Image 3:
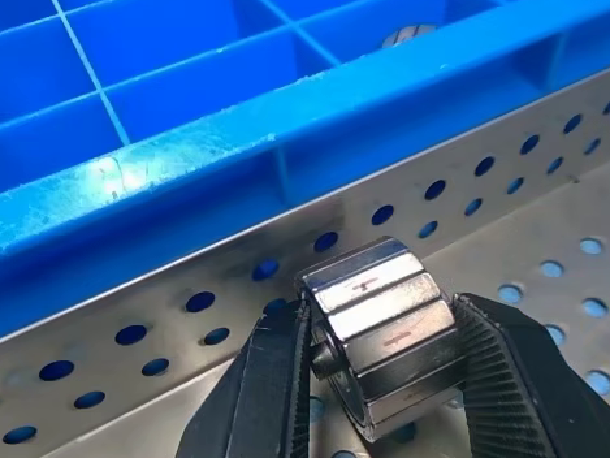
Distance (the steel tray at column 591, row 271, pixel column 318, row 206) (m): 0.086
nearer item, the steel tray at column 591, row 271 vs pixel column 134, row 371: pixel column 134, row 371
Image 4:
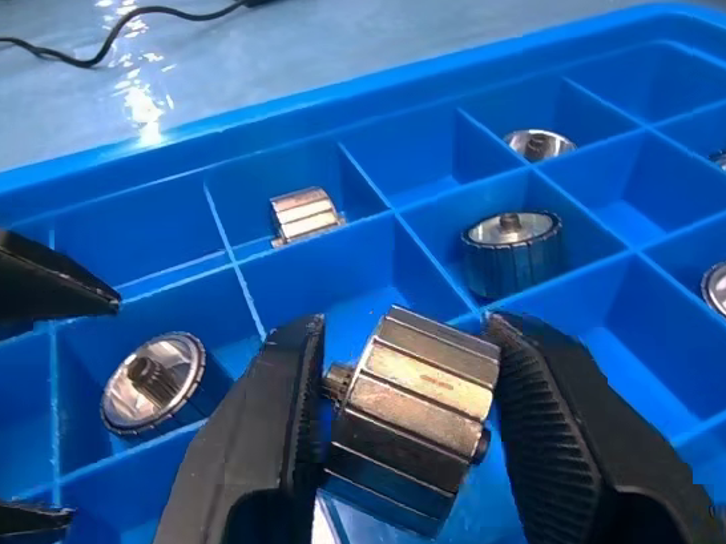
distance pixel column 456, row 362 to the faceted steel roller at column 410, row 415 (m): 0.012
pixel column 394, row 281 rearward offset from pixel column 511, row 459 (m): 0.101
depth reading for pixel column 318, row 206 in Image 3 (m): 0.104
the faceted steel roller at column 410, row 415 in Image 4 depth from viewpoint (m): 0.080
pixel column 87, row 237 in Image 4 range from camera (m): 0.176
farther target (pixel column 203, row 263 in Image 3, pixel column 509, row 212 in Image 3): pixel column 509, row 212 in Image 3
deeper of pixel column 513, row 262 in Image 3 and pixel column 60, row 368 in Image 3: pixel column 513, row 262 in Image 3
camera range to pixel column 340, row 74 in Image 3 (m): 0.098
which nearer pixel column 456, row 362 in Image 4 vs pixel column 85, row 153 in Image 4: pixel column 456, row 362 in Image 4
